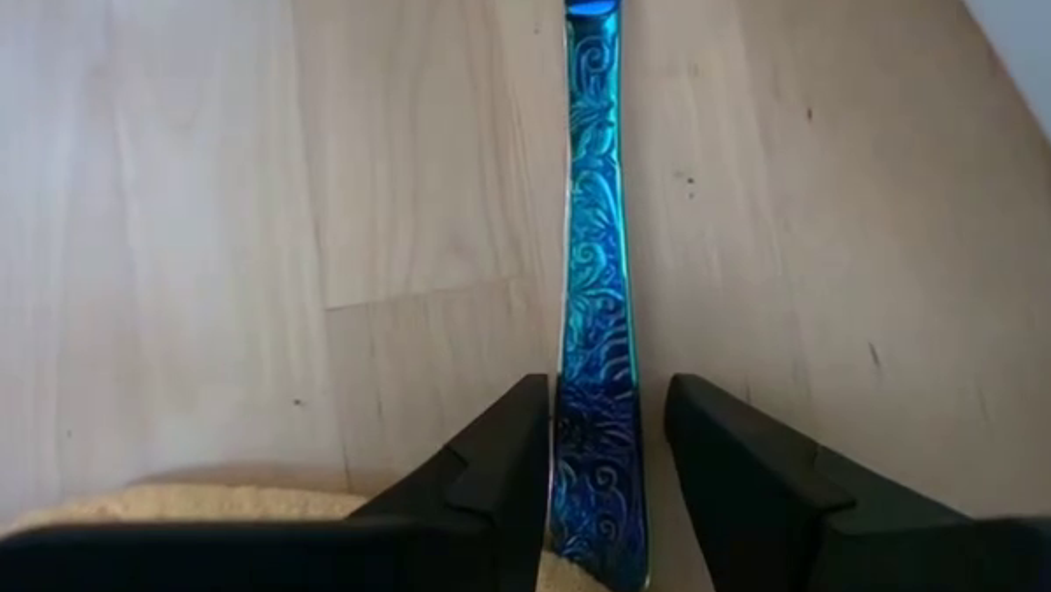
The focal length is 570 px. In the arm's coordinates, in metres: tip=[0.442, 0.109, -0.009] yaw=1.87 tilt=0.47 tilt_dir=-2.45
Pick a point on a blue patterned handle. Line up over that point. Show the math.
Blue patterned handle: at (593, 257)
Going straight down, the gripper lands at: (616, 405)
Offset right in the image: about -0.002 m
Offset up in the image: about 0.027 m
Image right, in the arm's axes = (cos(yaw), sin(yaw)) = (cos(1.87), sin(1.87)) = (-0.295, 0.956)
Image up, in the arm's axes = (-sin(yaw), cos(yaw)) = (-0.956, -0.295)
Move = offset right * image right + offset up * image up = -0.002 * (-0.295, 0.956) + 0.027 * (-0.956, -0.295) = (-0.025, -0.010) m
New position = tip + move = (0.442, 0.109) + (-0.025, -0.010) = (0.417, 0.099) m
Distance to move = sqrt((-0.025)^2 + (-0.010)^2) = 0.027 m
Already lined up (within 0.02 m)? 0.027 >= 0.02, so no
